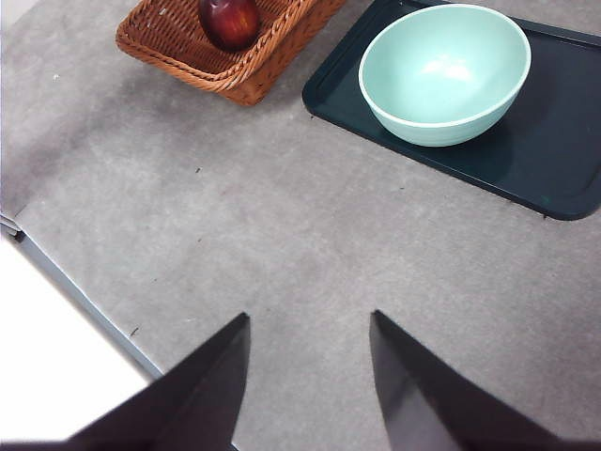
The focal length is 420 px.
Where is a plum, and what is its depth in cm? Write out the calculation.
Position in the image: (230, 21)
Opposite edges: (201, 27), (261, 27)
Apparent span = 261 − 201 = 60 px
Real span ≈ 6.1 cm
Depth = focal length × real span / apparent span = 420 × 6.1 / 60 = 42.7 cm
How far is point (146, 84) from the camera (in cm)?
49.7
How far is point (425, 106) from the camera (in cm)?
36.8
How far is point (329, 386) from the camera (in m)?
0.292
